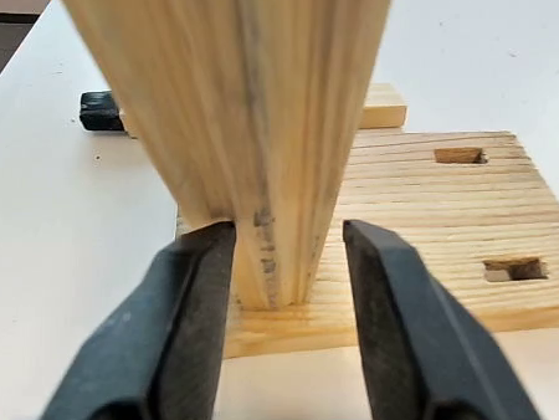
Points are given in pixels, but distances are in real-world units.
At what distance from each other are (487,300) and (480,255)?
0.024 m

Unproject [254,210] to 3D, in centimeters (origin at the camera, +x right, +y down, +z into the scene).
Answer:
(-0.6, 0.0, 9.7)

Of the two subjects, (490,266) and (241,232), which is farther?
(490,266)

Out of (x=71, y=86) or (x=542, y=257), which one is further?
(x=71, y=86)

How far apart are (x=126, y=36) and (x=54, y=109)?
28.0 cm

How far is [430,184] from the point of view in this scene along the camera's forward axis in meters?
0.211

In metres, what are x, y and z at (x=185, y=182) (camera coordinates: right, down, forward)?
(-0.022, -0.007, 0.091)

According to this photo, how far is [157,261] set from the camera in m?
0.075

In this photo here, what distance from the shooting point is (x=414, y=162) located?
0.221 m

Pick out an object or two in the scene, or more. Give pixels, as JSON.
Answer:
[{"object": "leg", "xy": [262, 76]}, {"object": "board", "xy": [472, 225]}]

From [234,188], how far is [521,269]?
16.6 cm

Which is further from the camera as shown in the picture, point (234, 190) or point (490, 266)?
point (490, 266)

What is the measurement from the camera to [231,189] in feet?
0.298

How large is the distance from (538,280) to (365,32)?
17.1cm

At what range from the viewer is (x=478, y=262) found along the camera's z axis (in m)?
0.179

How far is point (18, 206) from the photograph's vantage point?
24.5 centimetres

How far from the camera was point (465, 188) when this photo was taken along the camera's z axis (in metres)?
0.209

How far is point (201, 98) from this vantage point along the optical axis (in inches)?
2.72
